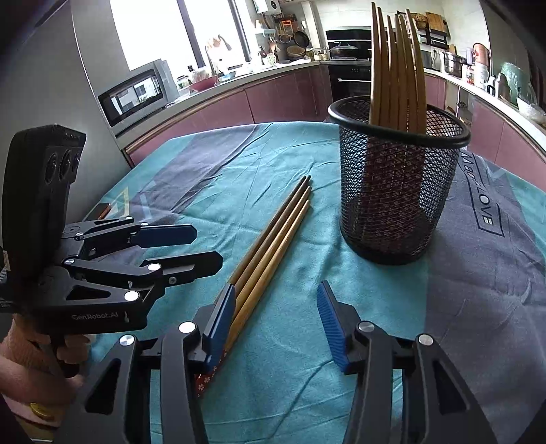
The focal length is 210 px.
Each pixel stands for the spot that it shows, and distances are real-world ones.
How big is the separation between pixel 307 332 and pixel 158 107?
100.2 centimetres

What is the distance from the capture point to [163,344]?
6.3 centimetres

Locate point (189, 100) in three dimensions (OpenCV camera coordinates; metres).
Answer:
(-0.346, -0.553, 0.670)

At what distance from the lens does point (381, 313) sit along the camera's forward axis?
0.11 m

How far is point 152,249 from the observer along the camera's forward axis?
0.20m

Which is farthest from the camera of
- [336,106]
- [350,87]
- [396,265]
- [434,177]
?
[350,87]

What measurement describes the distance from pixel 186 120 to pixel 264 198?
2.377ft

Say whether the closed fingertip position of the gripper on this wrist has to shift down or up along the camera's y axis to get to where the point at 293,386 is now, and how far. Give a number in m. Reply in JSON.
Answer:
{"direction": "down", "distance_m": 0.047}

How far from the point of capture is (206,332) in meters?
0.08

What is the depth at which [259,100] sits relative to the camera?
1051 mm

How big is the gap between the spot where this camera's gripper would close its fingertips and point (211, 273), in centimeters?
4.5

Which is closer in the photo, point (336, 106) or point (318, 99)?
point (336, 106)

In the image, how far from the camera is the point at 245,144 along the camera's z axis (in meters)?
0.31

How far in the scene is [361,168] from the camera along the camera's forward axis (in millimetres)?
102

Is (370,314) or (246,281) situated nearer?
(370,314)

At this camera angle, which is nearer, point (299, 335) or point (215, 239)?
point (299, 335)

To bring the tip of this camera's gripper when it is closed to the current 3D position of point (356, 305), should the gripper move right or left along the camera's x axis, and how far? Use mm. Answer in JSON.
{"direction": "right", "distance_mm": 50}

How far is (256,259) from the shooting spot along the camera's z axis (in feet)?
0.51

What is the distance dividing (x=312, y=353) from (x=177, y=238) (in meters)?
0.14

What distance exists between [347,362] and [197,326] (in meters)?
0.06

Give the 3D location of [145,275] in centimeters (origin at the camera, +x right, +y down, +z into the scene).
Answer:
(-6.8, 2.1, 9.4)

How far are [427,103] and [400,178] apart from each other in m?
0.08

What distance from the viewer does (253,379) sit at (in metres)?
0.10

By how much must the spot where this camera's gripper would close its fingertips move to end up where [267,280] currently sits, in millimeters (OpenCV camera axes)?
(-6, -7, 13)

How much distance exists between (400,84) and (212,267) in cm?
18.5

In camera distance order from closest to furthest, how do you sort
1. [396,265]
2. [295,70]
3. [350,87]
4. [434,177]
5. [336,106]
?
[434,177]
[336,106]
[396,265]
[295,70]
[350,87]

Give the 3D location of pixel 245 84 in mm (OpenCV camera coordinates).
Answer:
(-158, -818, 904)
